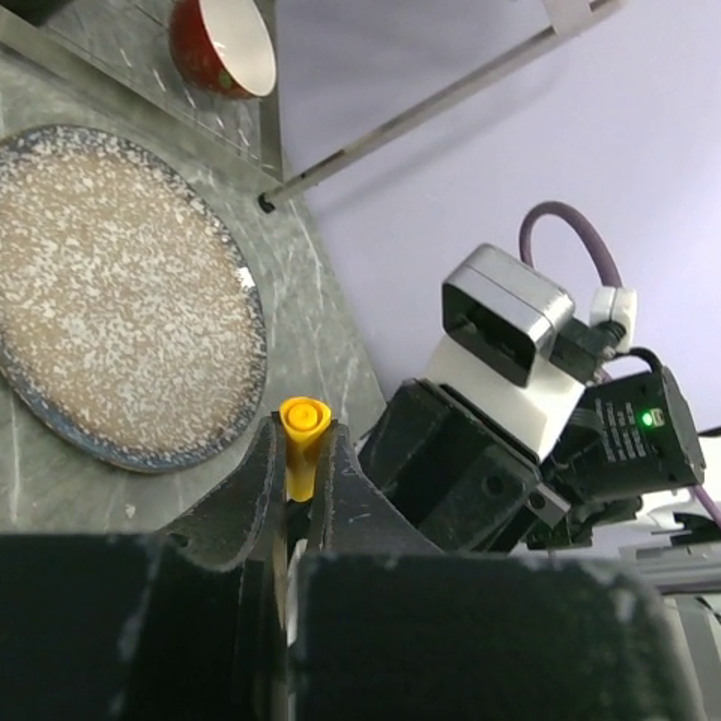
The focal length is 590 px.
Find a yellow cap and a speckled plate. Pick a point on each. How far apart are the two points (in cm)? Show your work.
Yellow cap: pixel (305, 416), depth ≈ 13.6 cm
Speckled plate: pixel (113, 301), depth ≈ 43.9 cm
Offset across the image ≈ 17.0 cm
Depth offset = 43.9 - 13.6 = 30.3 cm
Straight-line distance = sqrt(offset across the image^2 + depth offset^2) = sqrt(17.0^2 + 30.3^2) = 34.7 cm
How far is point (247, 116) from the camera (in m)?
0.65
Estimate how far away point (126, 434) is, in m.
0.41
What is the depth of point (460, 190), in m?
0.72
